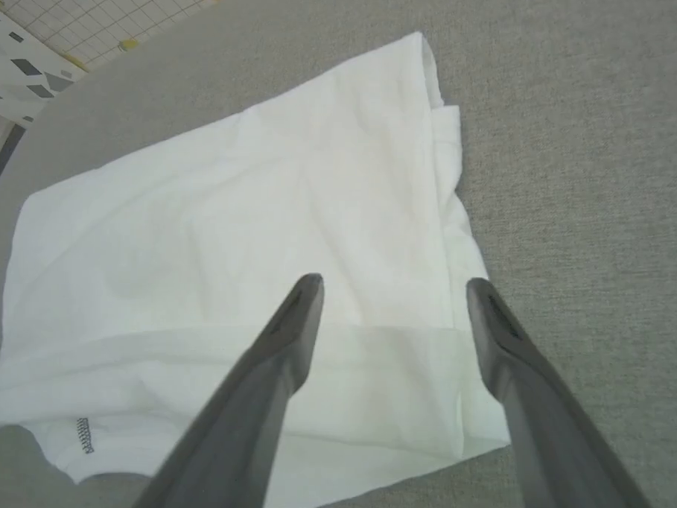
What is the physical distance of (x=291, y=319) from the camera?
0.089m

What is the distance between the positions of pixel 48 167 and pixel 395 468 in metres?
0.482

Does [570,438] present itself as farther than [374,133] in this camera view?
No

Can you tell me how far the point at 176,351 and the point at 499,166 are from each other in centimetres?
18.7

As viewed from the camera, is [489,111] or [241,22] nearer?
[489,111]

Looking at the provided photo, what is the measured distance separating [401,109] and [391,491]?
163 mm

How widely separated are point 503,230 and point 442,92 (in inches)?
3.27

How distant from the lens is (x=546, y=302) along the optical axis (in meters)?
0.128

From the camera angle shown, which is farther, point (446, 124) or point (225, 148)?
point (225, 148)

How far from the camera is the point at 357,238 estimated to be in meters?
0.167

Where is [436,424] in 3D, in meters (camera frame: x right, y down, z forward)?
(0.035, 0.062, 0.129)

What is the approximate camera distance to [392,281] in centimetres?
15.1

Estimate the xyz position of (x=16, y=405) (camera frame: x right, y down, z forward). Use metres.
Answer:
(-0.216, 0.102, 0.261)

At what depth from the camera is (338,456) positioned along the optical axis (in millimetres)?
153

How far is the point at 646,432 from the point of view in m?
0.102

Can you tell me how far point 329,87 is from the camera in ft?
0.681

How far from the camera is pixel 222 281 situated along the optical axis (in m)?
0.202

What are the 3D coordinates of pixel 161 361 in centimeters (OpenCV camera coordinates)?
(-9.6, 5.9, 21.0)

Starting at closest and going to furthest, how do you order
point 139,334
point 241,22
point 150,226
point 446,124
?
1. point 446,124
2. point 139,334
3. point 150,226
4. point 241,22

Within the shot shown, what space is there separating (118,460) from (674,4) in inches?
14.56

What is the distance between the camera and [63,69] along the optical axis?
1207 mm

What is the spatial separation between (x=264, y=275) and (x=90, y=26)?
1.245 metres

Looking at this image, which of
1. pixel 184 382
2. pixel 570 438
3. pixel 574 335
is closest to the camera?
pixel 570 438
